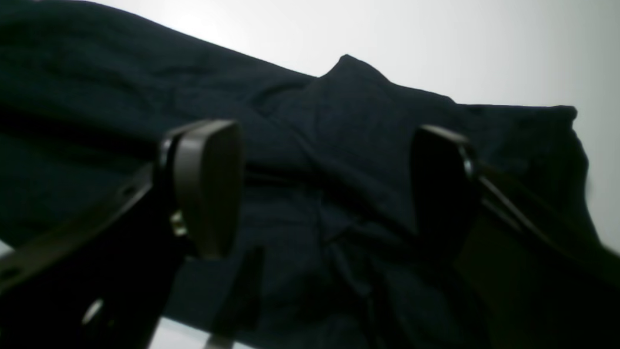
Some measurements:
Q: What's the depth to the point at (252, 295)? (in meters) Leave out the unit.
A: 0.197
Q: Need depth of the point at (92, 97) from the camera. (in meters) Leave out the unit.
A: 0.223
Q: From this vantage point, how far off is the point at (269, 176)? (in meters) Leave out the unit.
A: 0.230
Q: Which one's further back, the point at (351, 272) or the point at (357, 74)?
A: point at (357, 74)
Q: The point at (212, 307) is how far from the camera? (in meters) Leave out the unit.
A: 0.197
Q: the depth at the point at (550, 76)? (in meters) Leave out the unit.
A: 0.330
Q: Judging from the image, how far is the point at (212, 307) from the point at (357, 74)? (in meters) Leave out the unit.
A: 0.205
